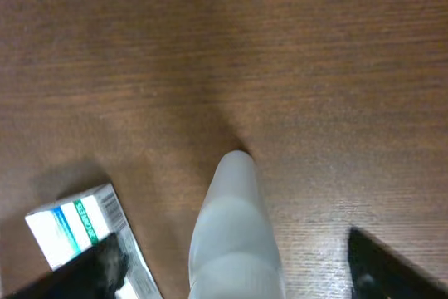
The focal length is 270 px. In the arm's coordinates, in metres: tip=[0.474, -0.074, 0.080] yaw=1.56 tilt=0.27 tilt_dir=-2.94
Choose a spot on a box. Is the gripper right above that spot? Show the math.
Box: at (73, 221)
Spot straight below the gripper: (231, 179)
Offset right in the picture ≈ -0.097 m
Offset up in the picture ≈ -0.021 m
Picture right, in the arm's axes = (cos(yaw), sin(yaw)) = (cos(1.56), sin(1.56)) = (0.011, 1.000)
Picture up, in the arm's axes = (-sin(yaw), cos(yaw)) = (-1.000, 0.011)
Move = offset right × picture right + offset up × picture up = -0.097 × (0.011, 1.000) + (-0.021) × (-1.000, 0.011) = (0.020, -0.097) m
Target = tip + move = (0.474, -0.074) + (0.020, -0.097) = (0.494, -0.171) m
Distance to move = √(0.020² + (-0.097)²) = 0.099 m
Lined up (within 0.02 m)? 0.099 ≥ 0.02, so no
